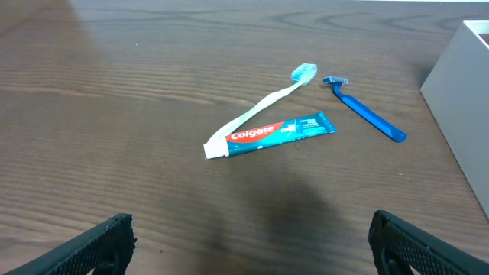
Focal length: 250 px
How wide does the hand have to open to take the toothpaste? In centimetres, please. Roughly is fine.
2cm wide.
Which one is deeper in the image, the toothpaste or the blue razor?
Farther: the blue razor
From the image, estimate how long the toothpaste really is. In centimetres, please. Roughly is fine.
Around 14cm long.
